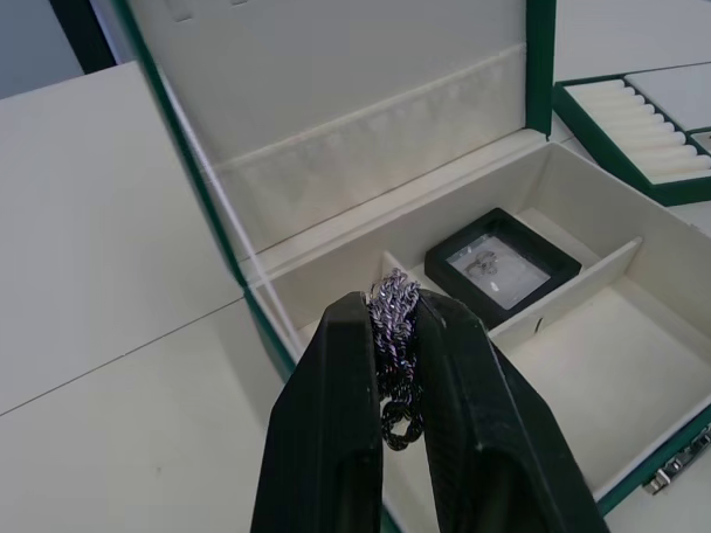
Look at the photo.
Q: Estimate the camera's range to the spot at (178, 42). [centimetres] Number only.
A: 18.6
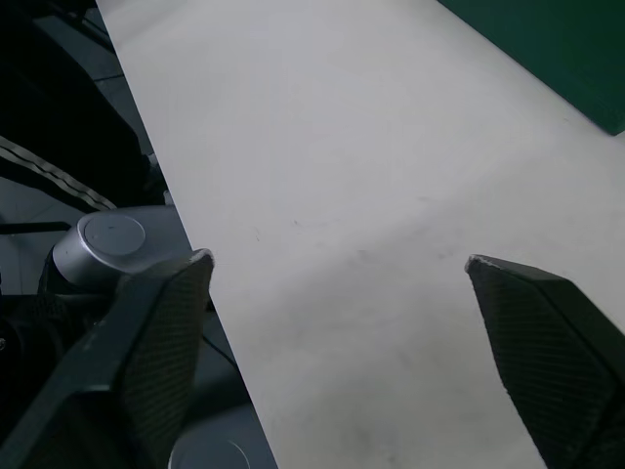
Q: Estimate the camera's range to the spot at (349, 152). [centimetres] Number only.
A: 18.6
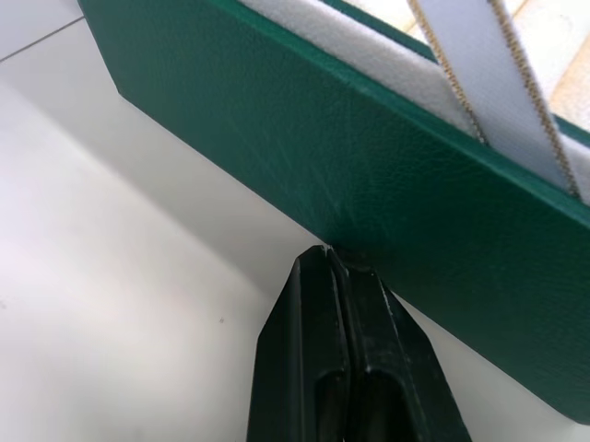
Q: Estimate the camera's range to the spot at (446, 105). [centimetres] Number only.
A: 5.5
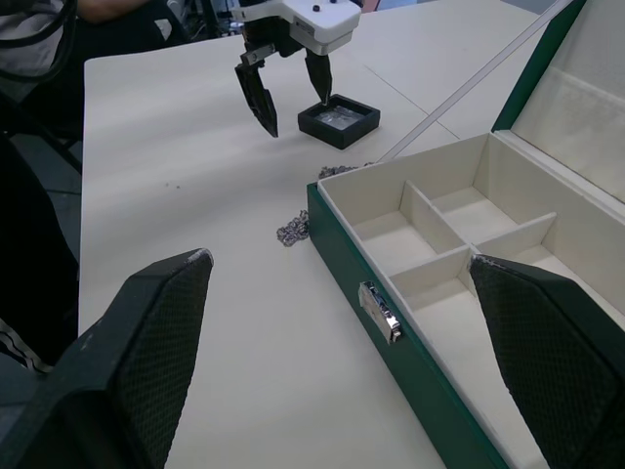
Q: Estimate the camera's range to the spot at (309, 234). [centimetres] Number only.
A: 32.0
